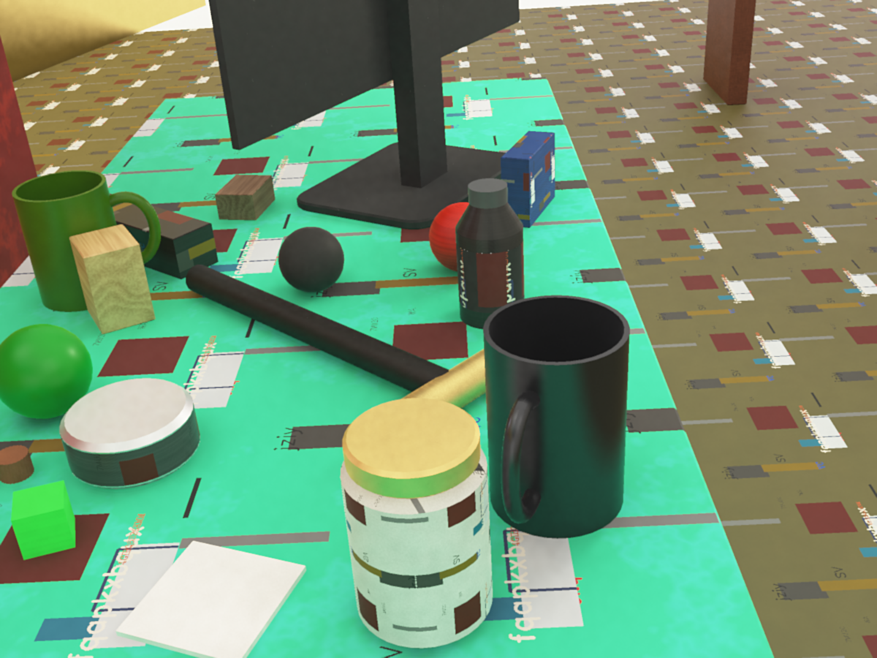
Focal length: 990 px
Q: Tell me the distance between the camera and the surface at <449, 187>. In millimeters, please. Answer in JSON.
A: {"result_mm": 1041}
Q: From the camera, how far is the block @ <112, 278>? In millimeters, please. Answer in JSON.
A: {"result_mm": 799}
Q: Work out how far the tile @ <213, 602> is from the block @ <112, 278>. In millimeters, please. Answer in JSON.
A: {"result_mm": 359}
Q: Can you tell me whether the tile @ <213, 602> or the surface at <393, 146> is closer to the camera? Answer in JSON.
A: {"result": "tile @ <213, 602>"}
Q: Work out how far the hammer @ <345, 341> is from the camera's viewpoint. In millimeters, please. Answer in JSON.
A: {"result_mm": 735}
